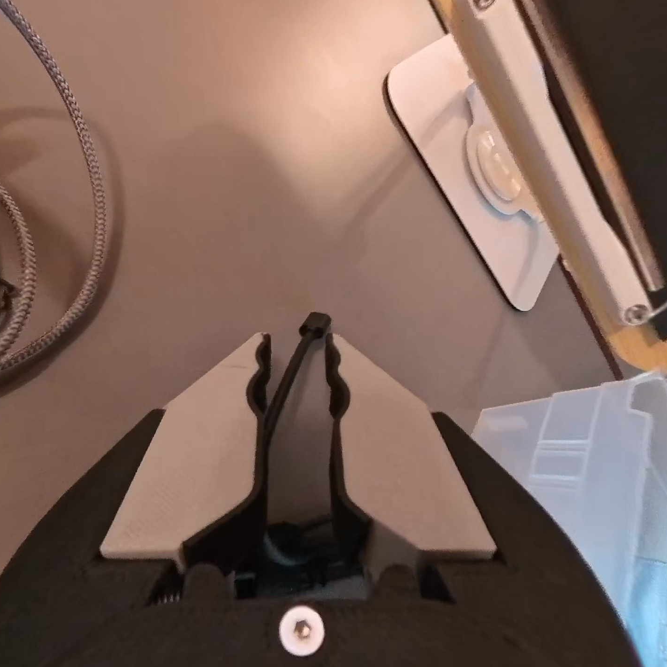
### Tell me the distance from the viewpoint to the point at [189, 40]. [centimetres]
21 cm

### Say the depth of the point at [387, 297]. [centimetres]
25 cm

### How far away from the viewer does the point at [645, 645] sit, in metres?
0.27 m

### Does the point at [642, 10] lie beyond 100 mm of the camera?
yes

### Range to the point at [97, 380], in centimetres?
14 cm

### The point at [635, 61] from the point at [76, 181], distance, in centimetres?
27 cm

